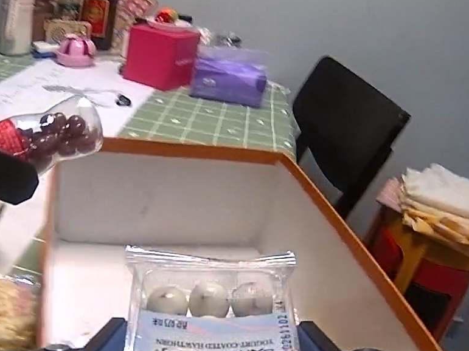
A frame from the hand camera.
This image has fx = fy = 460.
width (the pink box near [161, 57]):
14.3 centimeters
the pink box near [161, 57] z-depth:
87.4 centimeters
